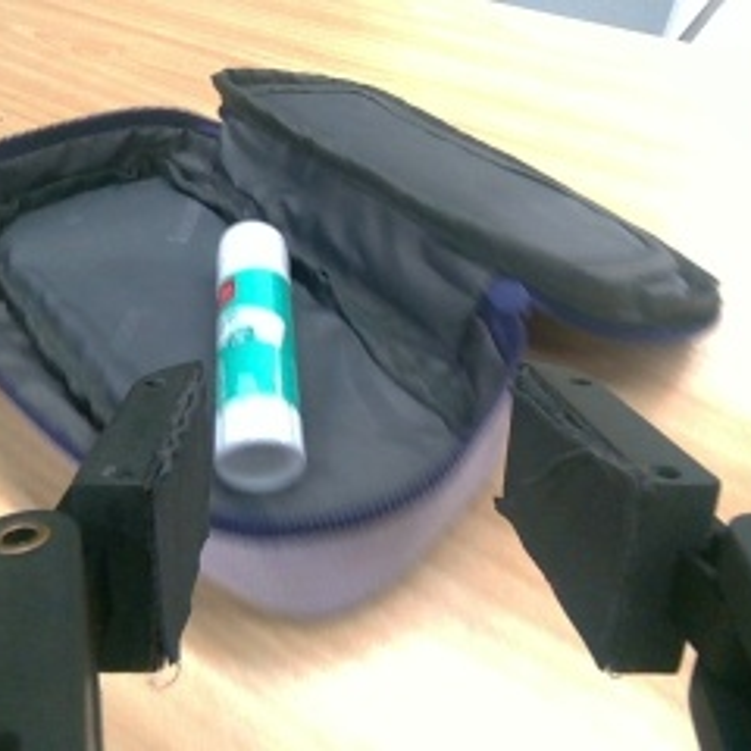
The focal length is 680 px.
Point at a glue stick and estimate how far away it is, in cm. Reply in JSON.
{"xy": [255, 355], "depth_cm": 20.2}
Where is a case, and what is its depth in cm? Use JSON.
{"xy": [64, 295], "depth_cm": 25.3}
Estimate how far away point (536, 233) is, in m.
0.21
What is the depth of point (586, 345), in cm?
24.4
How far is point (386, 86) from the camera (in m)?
0.38
